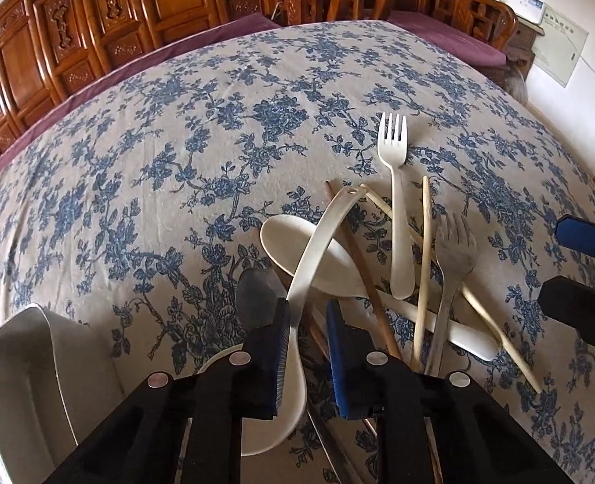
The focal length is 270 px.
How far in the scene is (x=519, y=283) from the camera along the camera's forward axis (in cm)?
14.2

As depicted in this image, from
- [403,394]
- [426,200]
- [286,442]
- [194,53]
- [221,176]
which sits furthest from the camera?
[194,53]

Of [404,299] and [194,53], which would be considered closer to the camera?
[404,299]

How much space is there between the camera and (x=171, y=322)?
146 mm

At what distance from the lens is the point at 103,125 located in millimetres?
265

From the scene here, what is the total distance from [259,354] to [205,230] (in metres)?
0.113

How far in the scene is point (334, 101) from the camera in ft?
0.794

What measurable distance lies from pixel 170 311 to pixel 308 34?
17.91 inches

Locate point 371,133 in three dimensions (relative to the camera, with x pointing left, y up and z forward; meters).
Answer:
(-0.064, 0.094, 0.215)

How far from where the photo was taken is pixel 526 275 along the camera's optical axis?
144mm

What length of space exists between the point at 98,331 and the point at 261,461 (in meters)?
0.133

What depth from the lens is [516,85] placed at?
95.4 cm

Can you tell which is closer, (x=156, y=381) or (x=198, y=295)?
(x=156, y=381)

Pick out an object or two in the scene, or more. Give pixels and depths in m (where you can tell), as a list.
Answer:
- white spoon [321, 243]: 0.142 m
- white plastic fork [394, 186]: 0.174 m
- blue-flowered tablecloth [142, 169]: 0.211 m
- metal fork [451, 265]: 0.141 m
- metal spoon [256, 292]: 0.151 m
- white container [23, 362]

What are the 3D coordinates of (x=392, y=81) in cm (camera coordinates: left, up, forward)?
(-11.2, 19.2, 26.7)

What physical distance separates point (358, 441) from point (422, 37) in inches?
35.79

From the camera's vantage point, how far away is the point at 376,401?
64 millimetres

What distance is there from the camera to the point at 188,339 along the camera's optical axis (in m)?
0.140
